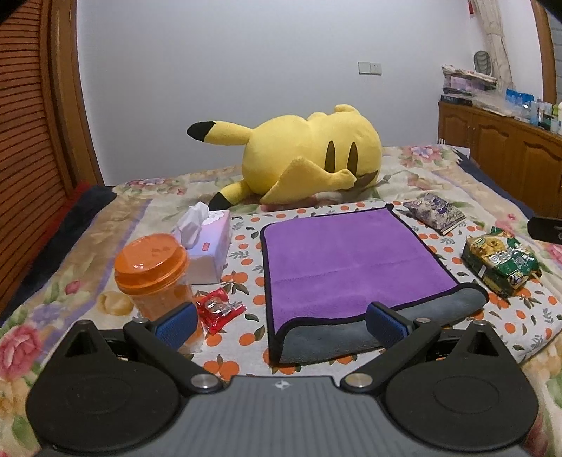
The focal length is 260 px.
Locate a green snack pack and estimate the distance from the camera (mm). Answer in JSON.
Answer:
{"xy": [502, 264], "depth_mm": 318}

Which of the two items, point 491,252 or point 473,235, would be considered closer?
point 491,252

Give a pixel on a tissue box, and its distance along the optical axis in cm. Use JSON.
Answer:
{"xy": [207, 246], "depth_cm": 40.0}

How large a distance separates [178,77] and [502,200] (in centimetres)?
184.7

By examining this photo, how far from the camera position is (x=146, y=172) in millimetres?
1671

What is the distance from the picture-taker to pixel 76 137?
1.242 m

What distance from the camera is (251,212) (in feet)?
2.207

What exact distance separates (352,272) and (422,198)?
0.982 feet

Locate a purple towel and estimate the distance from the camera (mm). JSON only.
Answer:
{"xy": [348, 260], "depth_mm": 430}

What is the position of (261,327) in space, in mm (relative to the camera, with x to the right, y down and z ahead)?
(-29, 108, 332)

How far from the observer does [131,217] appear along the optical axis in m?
0.662

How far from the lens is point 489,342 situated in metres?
0.070

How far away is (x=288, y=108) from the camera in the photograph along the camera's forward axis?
156.9cm

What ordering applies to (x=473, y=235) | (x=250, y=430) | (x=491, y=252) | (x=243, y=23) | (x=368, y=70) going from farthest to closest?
(x=368, y=70)
(x=243, y=23)
(x=473, y=235)
(x=491, y=252)
(x=250, y=430)

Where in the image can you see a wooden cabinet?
(509, 158)

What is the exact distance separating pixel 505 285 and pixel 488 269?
0.145 feet

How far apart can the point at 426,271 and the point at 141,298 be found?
16.01 inches

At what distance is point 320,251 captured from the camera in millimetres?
458

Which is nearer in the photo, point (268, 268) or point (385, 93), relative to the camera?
point (268, 268)

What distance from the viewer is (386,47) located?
4.426 ft

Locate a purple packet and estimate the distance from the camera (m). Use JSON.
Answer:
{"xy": [436, 211], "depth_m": 0.501}

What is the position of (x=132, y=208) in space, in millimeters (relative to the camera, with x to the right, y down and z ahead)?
(-467, -112, 709)

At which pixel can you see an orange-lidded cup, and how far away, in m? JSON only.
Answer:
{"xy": [155, 278], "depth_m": 0.223}
